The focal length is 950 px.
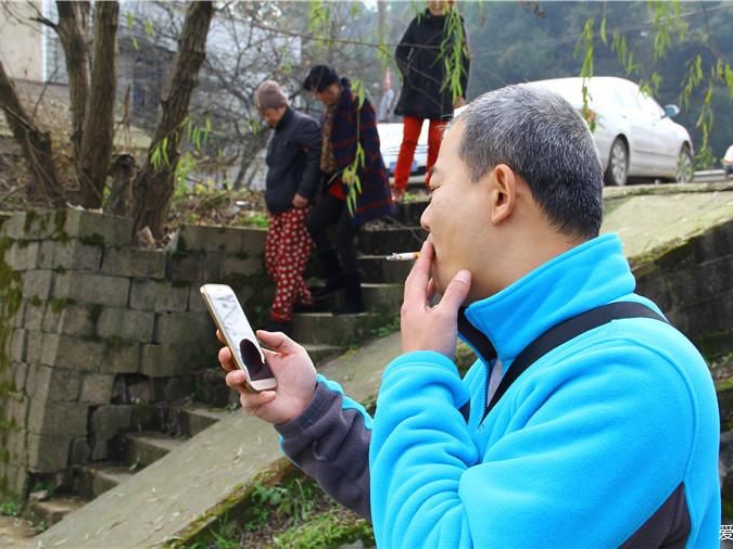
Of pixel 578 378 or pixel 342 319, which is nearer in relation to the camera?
pixel 578 378

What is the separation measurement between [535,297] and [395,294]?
5.36 meters

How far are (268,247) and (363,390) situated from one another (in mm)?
2329

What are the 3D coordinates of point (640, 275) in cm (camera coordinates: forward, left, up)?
(478, -138, 0)

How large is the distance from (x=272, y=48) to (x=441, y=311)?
14.6 m

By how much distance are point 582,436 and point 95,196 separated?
7.15 meters

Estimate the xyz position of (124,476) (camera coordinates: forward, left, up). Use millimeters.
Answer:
(6663, 1695, -1417)

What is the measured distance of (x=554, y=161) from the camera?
149cm

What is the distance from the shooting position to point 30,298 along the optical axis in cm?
740

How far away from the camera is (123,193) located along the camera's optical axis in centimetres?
786

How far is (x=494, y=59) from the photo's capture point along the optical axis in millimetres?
22390

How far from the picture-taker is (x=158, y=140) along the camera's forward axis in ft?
24.1

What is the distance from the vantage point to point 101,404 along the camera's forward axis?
7131 millimetres

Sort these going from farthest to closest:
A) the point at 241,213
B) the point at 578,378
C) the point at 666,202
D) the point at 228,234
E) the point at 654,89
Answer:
the point at 241,213 > the point at 228,234 > the point at 666,202 > the point at 654,89 > the point at 578,378

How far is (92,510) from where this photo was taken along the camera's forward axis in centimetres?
596

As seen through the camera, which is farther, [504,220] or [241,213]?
[241,213]

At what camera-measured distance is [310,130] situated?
680 centimetres

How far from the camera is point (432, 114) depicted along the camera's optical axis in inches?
278

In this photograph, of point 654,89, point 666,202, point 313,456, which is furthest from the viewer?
point 666,202

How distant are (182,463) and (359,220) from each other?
203 centimetres

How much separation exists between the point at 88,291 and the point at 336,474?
18.0ft

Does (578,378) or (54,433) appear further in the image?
(54,433)

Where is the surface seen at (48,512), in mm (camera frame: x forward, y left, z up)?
(6653, 2221, -1664)
